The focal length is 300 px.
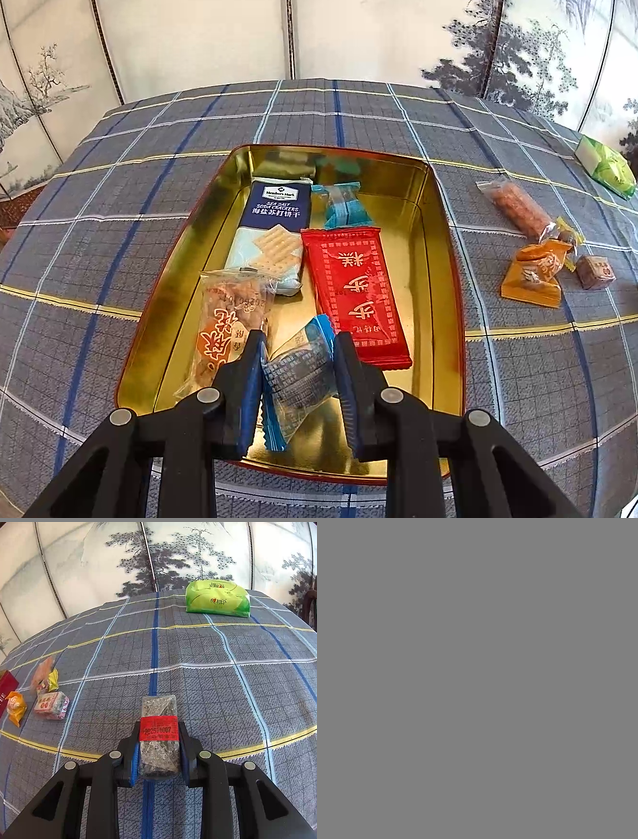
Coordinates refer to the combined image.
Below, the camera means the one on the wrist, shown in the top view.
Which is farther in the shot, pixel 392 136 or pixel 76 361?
pixel 392 136

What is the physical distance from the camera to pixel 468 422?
62mm

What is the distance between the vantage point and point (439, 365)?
0.539ft

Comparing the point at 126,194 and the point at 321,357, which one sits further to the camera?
the point at 126,194

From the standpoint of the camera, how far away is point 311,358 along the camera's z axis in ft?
0.366

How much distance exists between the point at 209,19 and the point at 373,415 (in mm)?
770

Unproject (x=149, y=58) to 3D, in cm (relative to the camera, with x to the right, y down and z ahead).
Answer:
(-42.4, -52.3, 53.3)

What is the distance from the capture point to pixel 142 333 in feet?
0.458

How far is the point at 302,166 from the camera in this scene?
10.32 inches

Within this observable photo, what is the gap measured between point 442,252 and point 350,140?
0.693 feet

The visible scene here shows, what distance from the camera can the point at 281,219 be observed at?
9.14 inches

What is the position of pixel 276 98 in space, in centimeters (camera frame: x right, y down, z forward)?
(-6.5, -26.4, 43.1)

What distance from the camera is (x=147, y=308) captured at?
0.145 meters

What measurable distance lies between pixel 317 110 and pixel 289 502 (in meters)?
0.453

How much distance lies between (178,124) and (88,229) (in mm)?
228

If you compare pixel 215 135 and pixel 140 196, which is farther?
pixel 215 135

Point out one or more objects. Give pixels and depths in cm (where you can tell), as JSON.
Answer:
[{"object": "long clear packet", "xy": [521, 210]}, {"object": "orange packet", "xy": [535, 275], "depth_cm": 19.8}, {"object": "sea salt cracker pack", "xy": [276, 226], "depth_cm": 22.8}, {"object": "blue-wrapped sweet", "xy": [341, 208], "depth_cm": 23.1}, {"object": "red flat packet", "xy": [358, 288], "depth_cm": 19.6}, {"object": "small cube", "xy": [595, 271]}]

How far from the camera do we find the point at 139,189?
28.9 centimetres
